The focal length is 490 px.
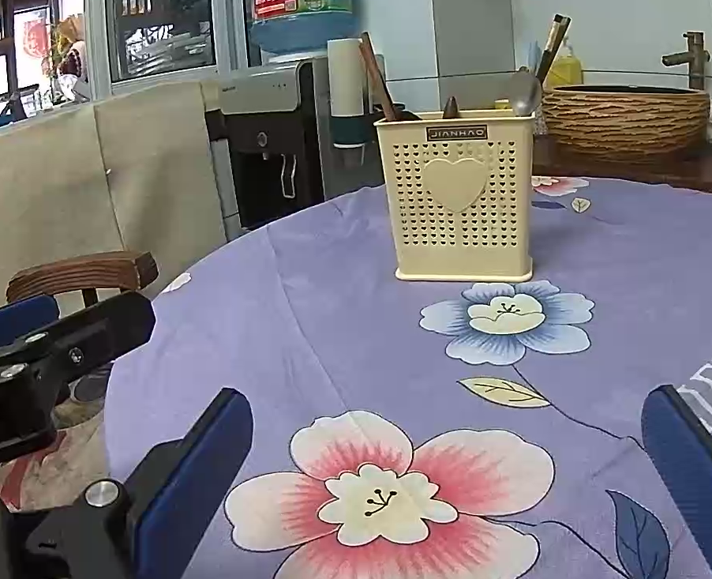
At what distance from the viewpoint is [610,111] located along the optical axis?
76.3 centimetres

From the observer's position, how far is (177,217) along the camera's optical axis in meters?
1.170

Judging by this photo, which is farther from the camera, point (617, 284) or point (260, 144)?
point (260, 144)

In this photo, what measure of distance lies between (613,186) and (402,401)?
0.563 meters

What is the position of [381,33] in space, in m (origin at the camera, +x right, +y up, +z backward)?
(0.044, 0.626, -1.080)

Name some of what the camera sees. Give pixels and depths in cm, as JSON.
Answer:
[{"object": "purple floral tablecloth", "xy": [603, 293], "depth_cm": 38.1}]

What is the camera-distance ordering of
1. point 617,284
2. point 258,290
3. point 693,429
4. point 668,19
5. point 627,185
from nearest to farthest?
point 693,429 < point 617,284 < point 258,290 < point 627,185 < point 668,19

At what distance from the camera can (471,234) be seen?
433 mm

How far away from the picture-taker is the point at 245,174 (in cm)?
120.6

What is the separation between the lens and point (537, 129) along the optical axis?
3.777 ft

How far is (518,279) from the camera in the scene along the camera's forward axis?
0.436 m

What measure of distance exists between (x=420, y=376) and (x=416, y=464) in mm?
85

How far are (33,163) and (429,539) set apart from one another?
1066mm

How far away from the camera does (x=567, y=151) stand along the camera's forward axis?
2.970ft

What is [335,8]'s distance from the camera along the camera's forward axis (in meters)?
0.989

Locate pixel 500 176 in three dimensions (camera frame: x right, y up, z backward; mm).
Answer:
(124, 98, -399)

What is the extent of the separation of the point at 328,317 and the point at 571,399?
222 mm

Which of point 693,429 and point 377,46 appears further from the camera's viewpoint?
point 377,46
